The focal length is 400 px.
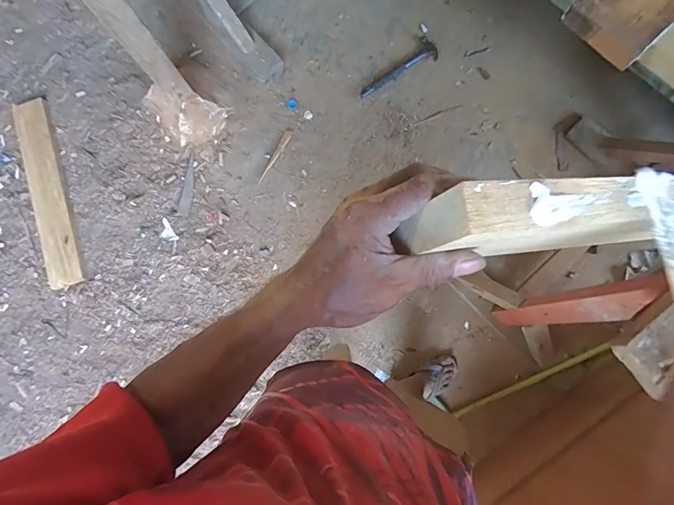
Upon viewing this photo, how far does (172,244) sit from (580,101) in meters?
1.528

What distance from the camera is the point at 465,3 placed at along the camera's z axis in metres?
1.536

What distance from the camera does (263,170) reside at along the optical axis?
4.747ft

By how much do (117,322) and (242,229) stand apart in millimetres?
498

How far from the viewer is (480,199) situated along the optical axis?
21.5 centimetres

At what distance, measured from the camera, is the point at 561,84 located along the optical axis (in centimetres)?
146.3

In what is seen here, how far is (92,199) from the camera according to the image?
137.3cm

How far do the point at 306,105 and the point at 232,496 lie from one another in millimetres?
1437

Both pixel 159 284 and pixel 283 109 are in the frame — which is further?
pixel 283 109

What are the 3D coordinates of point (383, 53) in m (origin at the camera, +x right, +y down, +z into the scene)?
(0.176, -0.755, 1.531)

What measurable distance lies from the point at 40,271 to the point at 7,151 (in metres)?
0.463

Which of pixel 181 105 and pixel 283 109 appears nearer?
pixel 181 105

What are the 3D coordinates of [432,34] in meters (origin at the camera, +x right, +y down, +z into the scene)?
(0.364, -0.829, 1.531)

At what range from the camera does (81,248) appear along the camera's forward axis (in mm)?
1355

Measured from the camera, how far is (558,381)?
1.206 m

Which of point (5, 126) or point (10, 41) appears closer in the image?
point (5, 126)

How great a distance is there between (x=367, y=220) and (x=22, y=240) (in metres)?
1.594

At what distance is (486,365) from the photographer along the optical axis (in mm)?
1311

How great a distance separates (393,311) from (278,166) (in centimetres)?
65.7

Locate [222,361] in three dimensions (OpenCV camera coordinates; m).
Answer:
(-0.086, 0.082, 0.301)

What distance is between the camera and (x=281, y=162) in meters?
1.463
